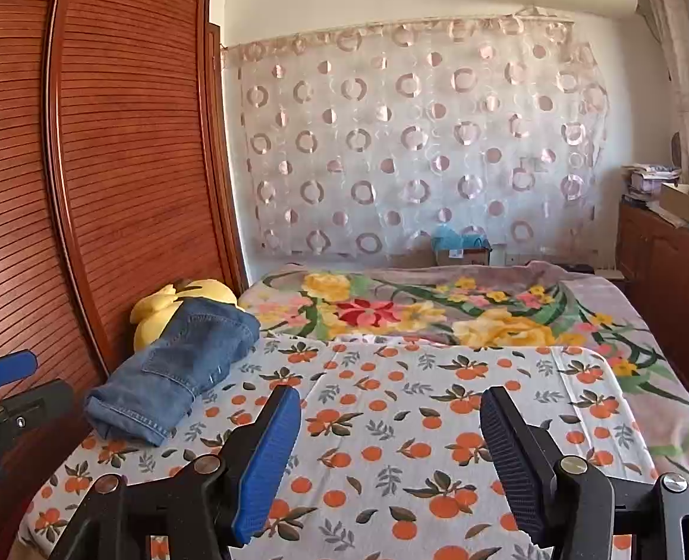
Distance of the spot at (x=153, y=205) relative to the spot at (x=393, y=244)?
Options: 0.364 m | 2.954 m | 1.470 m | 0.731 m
1.470 m
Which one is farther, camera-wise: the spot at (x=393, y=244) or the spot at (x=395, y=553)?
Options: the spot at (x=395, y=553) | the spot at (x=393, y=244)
the spot at (x=393, y=244)
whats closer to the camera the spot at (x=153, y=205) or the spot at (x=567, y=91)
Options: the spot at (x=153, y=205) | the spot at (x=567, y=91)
the spot at (x=153, y=205)
